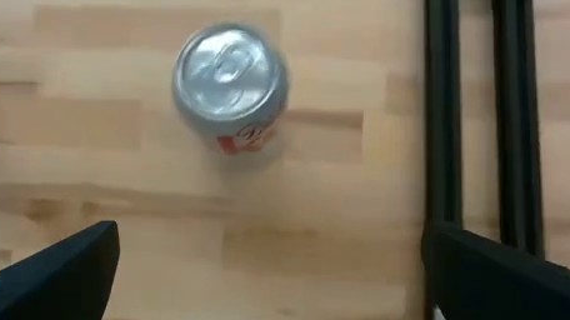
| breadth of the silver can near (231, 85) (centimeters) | 6.2 |
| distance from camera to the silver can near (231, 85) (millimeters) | 208 |
